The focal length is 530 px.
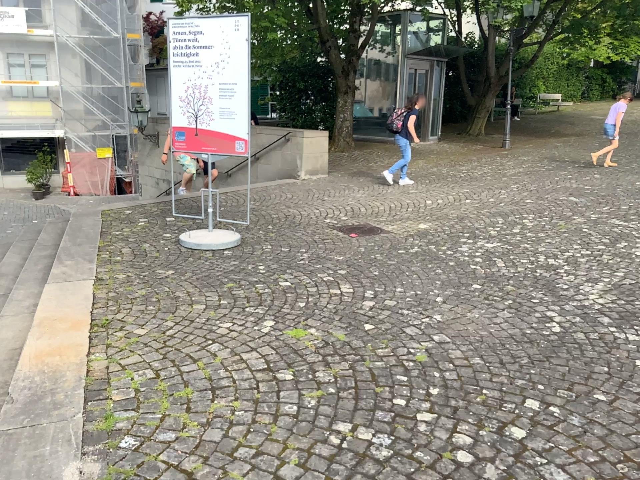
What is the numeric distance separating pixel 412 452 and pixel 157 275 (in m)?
2.92

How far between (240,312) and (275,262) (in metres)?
1.25

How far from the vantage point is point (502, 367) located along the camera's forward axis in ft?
9.86

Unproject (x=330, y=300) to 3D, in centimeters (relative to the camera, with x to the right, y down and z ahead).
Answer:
(11, 45, 401)

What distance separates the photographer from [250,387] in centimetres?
274

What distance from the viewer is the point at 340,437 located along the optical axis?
2332 millimetres

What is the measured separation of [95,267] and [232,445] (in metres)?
3.03

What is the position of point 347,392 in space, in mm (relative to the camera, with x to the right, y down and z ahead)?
(167, 774, 2713)

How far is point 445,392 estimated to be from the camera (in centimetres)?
274

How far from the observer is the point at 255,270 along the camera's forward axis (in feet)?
15.3

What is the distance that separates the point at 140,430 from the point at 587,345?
2635 mm

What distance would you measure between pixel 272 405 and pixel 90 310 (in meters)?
1.75

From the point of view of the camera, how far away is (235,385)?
9.04 ft

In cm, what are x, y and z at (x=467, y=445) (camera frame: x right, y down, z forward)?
(66, 88, 231)

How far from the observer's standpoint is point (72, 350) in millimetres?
3104

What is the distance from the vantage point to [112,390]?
267 centimetres

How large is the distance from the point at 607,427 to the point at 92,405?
2.40m

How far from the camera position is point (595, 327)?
3551 mm
